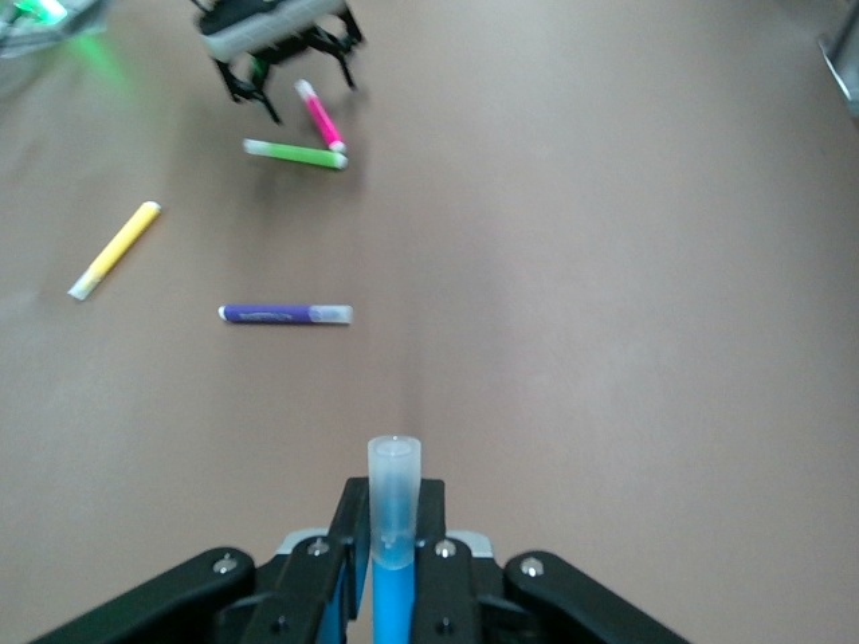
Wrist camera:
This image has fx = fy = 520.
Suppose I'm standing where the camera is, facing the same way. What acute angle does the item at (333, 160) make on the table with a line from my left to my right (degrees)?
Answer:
24°
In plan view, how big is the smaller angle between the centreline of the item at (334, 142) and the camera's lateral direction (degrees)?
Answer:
64°
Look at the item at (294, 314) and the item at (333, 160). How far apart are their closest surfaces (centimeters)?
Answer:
16.7 centimetres
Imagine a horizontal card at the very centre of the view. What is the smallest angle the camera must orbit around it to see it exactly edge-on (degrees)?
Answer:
60°
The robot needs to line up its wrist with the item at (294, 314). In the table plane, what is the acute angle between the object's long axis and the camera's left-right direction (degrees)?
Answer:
7°
